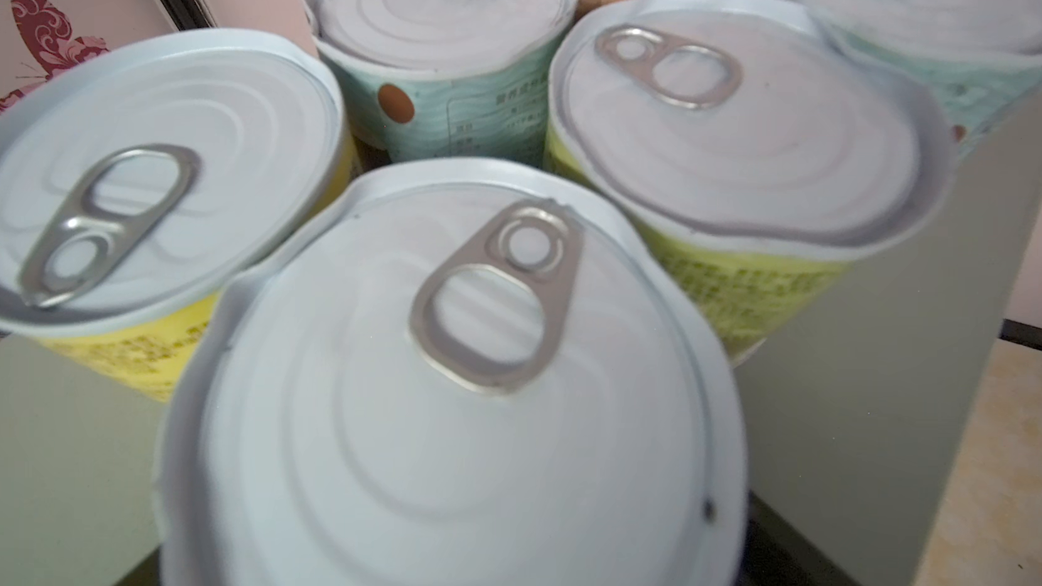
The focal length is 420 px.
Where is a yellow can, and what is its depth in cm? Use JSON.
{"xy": [142, 179], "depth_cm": 8.2}
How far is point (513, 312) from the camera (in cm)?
6.4
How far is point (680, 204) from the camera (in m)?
0.07
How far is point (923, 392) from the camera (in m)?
0.11
